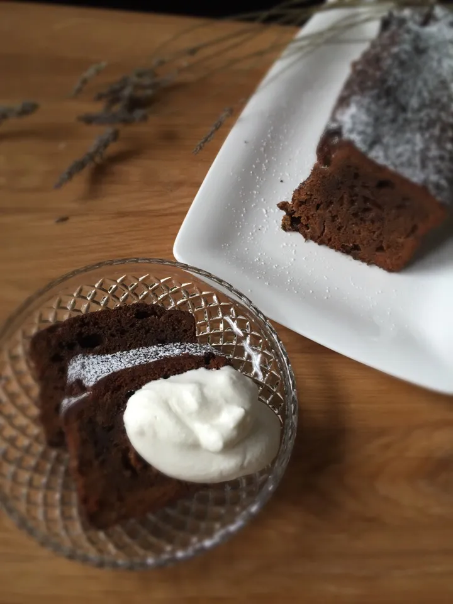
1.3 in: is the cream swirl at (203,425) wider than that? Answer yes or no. yes
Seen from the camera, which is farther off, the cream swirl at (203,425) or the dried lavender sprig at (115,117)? dried lavender sprig
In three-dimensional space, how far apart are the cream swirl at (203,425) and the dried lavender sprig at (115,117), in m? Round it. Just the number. 0.24
